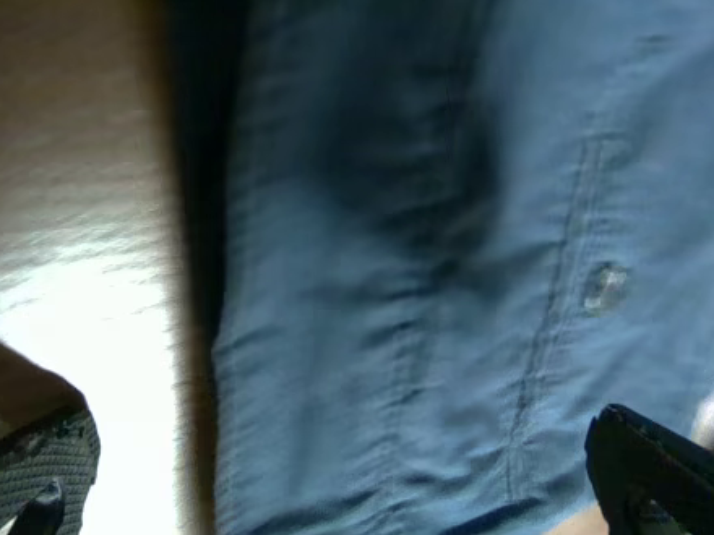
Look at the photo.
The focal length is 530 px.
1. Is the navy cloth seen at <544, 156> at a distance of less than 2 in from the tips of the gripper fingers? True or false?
false
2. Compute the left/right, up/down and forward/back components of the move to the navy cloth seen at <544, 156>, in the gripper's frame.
right 2.2 in / up 1.2 in / forward 2.8 in
